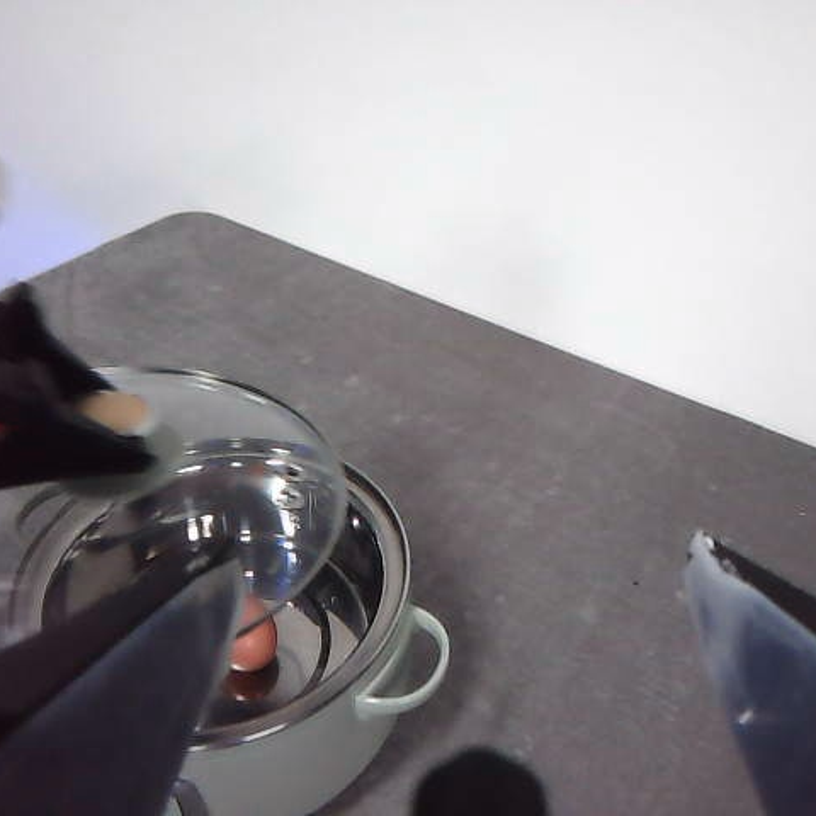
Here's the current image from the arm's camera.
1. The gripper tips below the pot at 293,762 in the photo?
No.
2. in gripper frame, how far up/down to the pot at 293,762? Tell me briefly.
The gripper should go 265mm down.
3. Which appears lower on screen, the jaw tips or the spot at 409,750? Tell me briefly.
In the picture, the spot at 409,750 appears lower than the jaw tips.
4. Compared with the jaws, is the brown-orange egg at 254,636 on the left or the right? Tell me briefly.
For the brown-orange egg at 254,636, it's left.
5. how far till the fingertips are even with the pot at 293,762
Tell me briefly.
209mm from the fingertips.
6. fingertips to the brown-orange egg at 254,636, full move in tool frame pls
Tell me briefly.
Move 145mm left, 264mm down and 317mm forward.
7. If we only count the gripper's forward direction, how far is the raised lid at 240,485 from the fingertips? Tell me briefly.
Close to 369mm.
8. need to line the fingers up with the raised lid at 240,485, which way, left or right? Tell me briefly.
Left.
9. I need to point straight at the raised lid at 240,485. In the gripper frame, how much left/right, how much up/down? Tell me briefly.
Go 159mm left and 176mm down.
